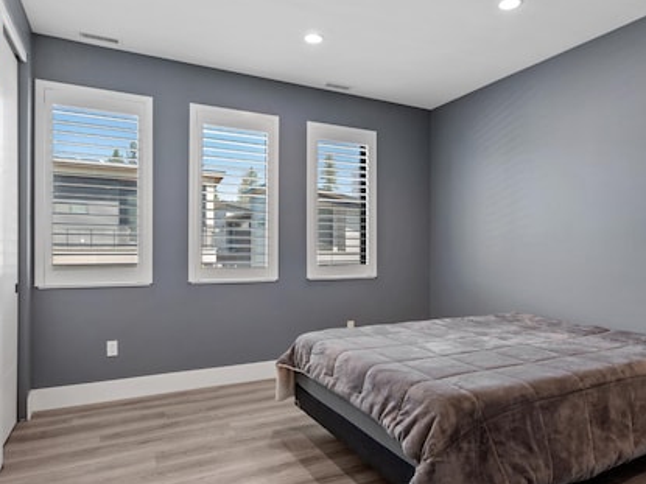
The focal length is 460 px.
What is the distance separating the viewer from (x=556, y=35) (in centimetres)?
327

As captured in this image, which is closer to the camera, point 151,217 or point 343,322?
point 151,217

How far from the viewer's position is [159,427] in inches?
124

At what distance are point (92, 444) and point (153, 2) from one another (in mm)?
2802

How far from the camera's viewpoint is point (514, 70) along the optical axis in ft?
13.1

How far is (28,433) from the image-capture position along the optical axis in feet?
10.2

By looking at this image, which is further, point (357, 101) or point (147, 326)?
point (357, 101)

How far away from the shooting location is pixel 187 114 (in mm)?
4028

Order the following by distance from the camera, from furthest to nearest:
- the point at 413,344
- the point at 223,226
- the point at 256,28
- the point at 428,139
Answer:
1. the point at 428,139
2. the point at 223,226
3. the point at 256,28
4. the point at 413,344

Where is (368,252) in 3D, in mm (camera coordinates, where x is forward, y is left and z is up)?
(4853, -492, -116)

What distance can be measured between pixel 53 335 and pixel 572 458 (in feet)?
11.6

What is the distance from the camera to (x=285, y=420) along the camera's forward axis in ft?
10.5

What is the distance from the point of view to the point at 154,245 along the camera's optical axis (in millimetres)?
3903

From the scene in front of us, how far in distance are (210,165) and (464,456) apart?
10.5ft

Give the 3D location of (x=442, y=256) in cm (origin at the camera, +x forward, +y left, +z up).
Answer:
(495, -133, -15)

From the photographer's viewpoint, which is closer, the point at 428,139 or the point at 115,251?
the point at 115,251

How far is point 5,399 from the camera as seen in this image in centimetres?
293

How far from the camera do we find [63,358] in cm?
361

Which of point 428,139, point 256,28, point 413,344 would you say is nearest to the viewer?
point 413,344

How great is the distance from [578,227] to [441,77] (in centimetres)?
185

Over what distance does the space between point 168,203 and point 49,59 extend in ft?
4.33

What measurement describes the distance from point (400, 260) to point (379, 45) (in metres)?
2.28

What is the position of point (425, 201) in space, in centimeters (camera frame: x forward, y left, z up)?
(515, -118, 46)
